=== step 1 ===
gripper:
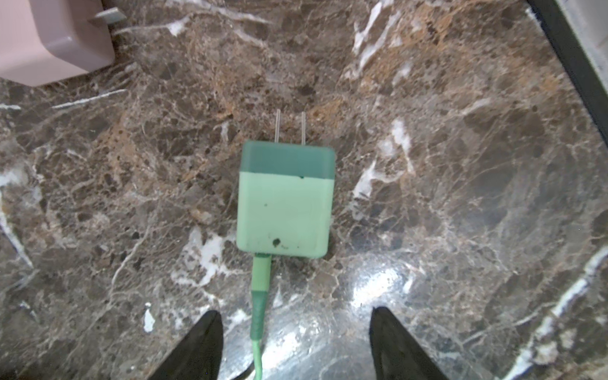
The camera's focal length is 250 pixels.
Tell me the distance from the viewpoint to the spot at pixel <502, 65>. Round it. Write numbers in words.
Thirteen centimetres

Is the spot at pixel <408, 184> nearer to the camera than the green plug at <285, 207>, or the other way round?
The green plug at <285, 207>

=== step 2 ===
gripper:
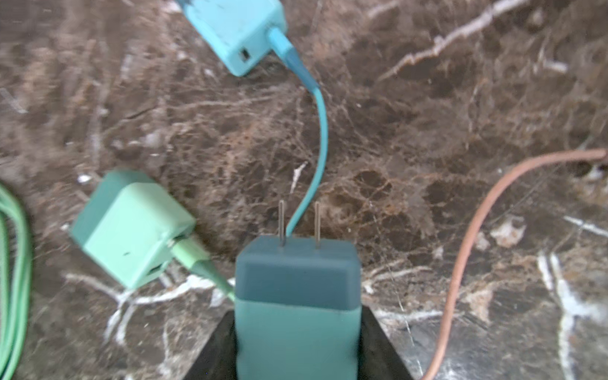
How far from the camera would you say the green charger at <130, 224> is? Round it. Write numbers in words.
Twelve centimetres

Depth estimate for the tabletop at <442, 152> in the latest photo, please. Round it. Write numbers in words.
Thirteen centimetres

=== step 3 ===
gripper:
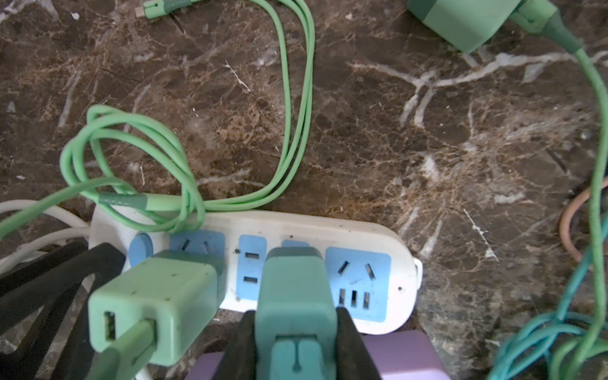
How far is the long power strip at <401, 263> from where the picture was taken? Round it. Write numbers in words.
Thirteen centimetres

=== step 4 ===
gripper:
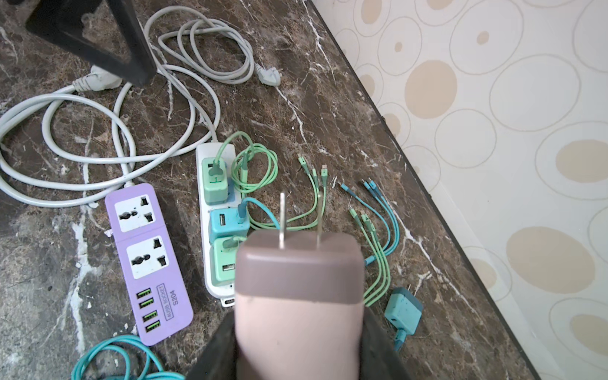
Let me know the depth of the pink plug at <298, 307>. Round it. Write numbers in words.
Eight centimetres

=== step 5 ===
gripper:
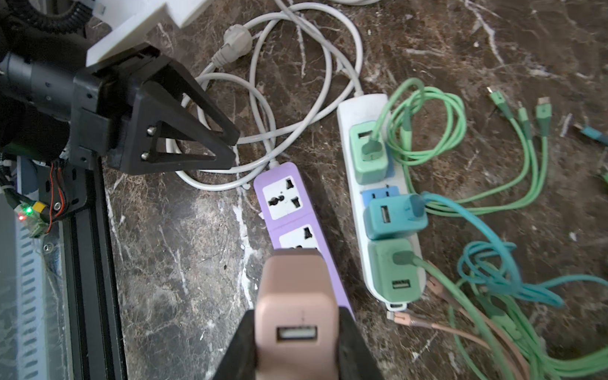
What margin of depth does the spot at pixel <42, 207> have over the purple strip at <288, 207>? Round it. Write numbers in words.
Six centimetres

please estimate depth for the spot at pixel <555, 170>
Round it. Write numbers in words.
Twenty-five centimetres

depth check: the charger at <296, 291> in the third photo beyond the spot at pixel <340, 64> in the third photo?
Nope

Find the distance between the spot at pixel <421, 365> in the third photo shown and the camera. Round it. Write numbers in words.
Thirteen centimetres

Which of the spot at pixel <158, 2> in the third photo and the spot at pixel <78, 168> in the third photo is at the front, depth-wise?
The spot at pixel <78, 168> in the third photo

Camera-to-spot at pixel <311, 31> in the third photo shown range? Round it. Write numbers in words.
Fifteen centimetres

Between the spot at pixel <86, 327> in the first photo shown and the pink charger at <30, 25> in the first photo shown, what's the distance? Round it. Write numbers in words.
Fourteen centimetres

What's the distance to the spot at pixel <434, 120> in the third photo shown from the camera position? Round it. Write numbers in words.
Fifteen centimetres

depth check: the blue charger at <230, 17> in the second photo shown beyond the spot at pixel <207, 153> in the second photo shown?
Nope

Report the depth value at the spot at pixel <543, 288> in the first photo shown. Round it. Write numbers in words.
Fourteen centimetres

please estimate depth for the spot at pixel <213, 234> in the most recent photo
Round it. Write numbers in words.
Twenty-eight centimetres

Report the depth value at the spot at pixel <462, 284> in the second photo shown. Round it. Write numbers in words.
Thirteen centimetres

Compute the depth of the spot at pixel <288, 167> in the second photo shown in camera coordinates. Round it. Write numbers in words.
Fourteen centimetres

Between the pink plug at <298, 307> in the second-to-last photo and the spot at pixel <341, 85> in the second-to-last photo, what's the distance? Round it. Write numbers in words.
Fifty-five centimetres

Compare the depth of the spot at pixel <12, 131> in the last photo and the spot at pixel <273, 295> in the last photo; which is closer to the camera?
The spot at pixel <273, 295> in the last photo

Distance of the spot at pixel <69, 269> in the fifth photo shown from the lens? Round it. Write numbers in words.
Thirty centimetres

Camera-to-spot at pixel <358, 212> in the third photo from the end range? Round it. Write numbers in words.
Sixteen centimetres

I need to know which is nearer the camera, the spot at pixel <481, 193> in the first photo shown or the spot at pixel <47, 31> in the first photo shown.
The spot at pixel <47, 31> in the first photo shown

